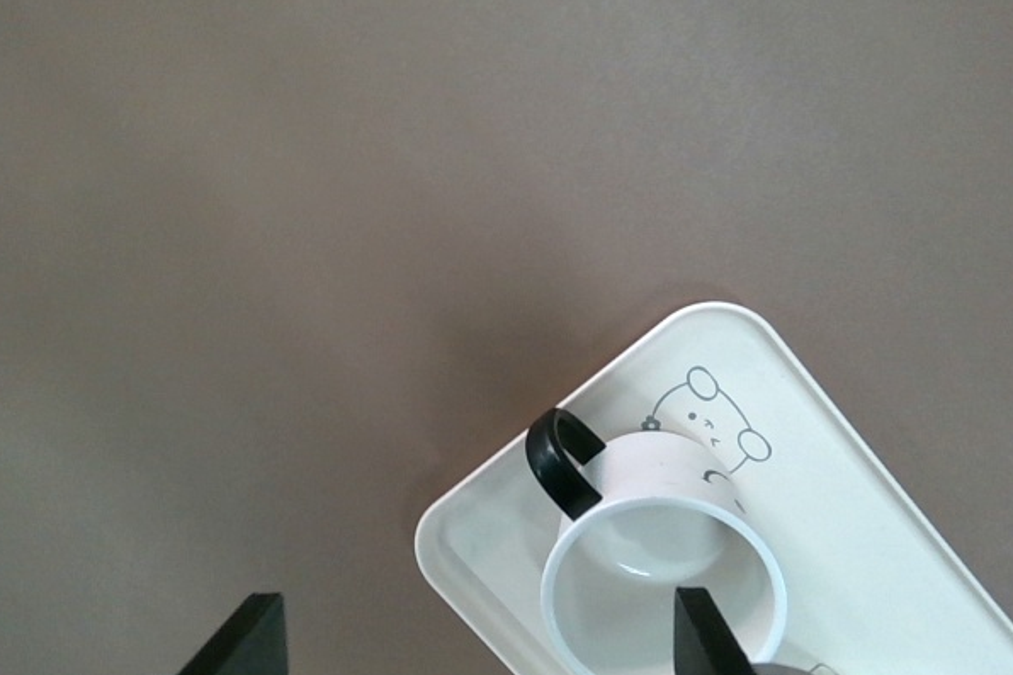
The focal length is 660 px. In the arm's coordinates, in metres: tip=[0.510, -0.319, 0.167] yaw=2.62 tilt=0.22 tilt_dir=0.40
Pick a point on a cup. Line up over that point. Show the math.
Cup: at (653, 524)
Where the gripper would land: (537, 431)
Gap right in the image: about 0.053 m
Gap up in the image: about -0.071 m
Image right, in the arm's axes = (cos(yaw), sin(yaw)) = (cos(2.62), sin(2.62)) = (-0.867, 0.498)
Image up, in the arm's axes = (-sin(yaw), cos(yaw)) = (-0.498, -0.867)
Move = gap right * image right + gap up * image up = 0.053 * (-0.867, 0.498) + (-0.071) * (-0.498, -0.867) = (-0.011, 0.088) m
New position = tip + move = (0.510, -0.319) + (-0.011, 0.088) = (0.499, -0.231) m
Distance to move = sqrt((-0.011)^2 + 0.088^2) = 0.089 m
Already lined up (within 0.02 m)? 0.089 >= 0.02, so no
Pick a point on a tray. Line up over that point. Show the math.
Tray: at (891, 619)
Where the gripper would land: (537, 431)
Gap right in the image: about 0.175 m
Gap up in the image: about -0.121 m
Image right, in the arm's axes = (cos(yaw), sin(yaw)) = (cos(2.62), sin(2.62)) = (-0.867, 0.498)
Image up, in the arm's axes = (-sin(yaw), cos(yaw)) = (-0.498, -0.867)
Move = gap right * image right + gap up * image up = 0.175 * (-0.867, 0.498) + (-0.121) * (-0.498, -0.867) = (-0.091, 0.192) m
New position = tip + move = (0.510, -0.319) + (-0.091, 0.192) = (0.419, -0.127) m
Distance to move = sqrt((-0.091)^2 + 0.192^2) = 0.212 m
Already lined up (within 0.02 m)? 0.212 >= 0.02, so no
